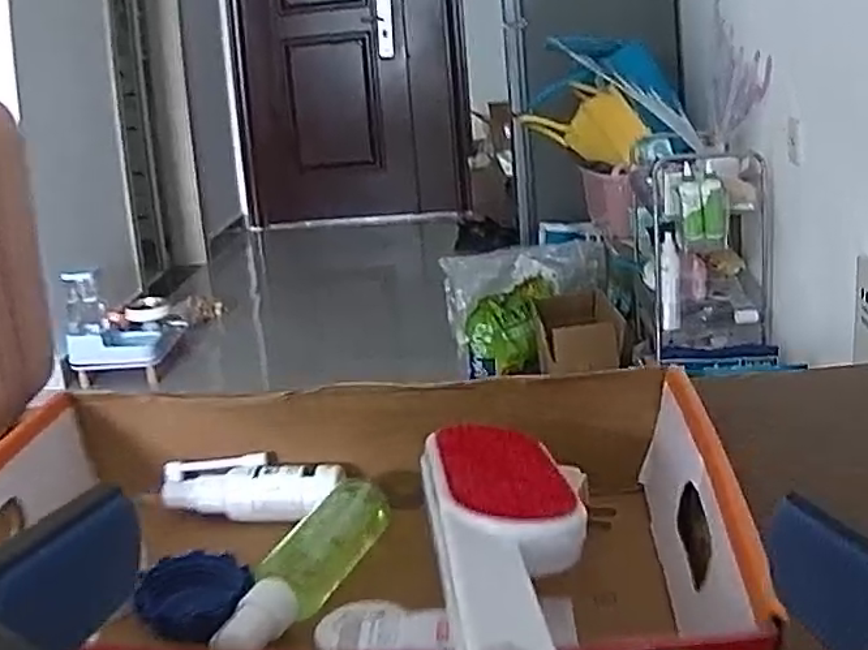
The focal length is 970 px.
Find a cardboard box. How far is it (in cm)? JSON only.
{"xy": [581, 330], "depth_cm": 231.4}
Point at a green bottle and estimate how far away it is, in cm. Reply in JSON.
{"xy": [299, 577], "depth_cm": 39.4}
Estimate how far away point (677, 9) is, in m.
2.969
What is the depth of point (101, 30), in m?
3.322
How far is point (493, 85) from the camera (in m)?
4.746
